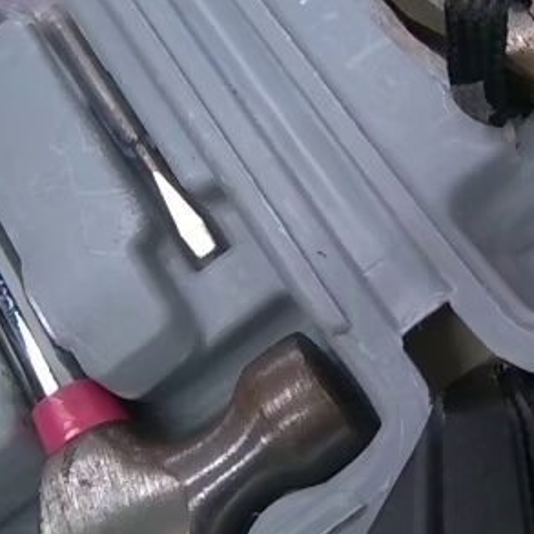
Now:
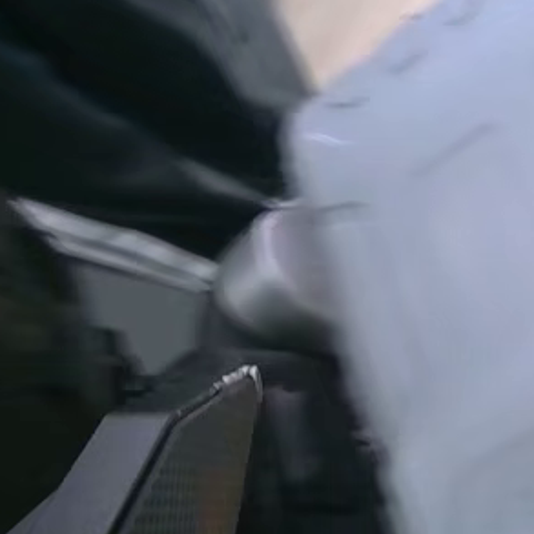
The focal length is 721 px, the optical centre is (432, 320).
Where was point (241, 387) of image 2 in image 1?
on the gripper
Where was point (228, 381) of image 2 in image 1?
on the gripper
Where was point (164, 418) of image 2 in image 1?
on the gripper
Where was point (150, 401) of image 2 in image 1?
on the gripper
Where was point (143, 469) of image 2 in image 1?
on the gripper
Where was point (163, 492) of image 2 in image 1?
on the gripper
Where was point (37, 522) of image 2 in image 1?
on the gripper
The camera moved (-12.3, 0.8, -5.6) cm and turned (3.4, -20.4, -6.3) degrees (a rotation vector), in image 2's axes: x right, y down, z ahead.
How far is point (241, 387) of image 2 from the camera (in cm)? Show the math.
Match in image 1: it moves with the camera, so can't triangulate
Depth ≈ 9.1 cm
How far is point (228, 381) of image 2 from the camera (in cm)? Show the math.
Match in image 1: it moves with the camera, so can't triangulate
Depth ≈ 8.9 cm
